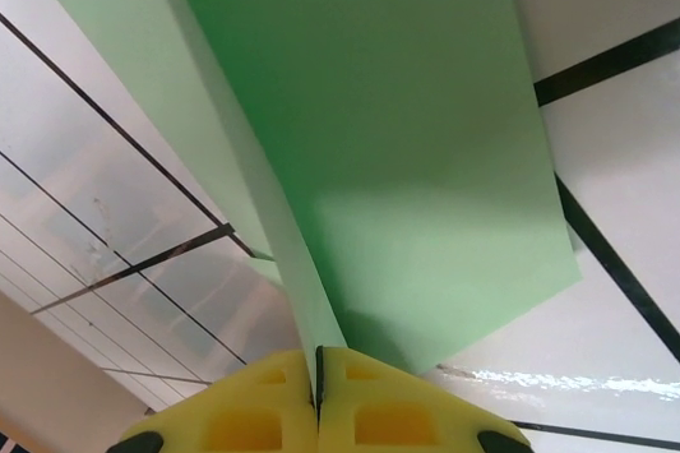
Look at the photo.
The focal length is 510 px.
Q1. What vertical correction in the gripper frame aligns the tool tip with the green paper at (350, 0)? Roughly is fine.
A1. up by 6 cm

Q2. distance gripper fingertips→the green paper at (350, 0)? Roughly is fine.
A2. 7 cm

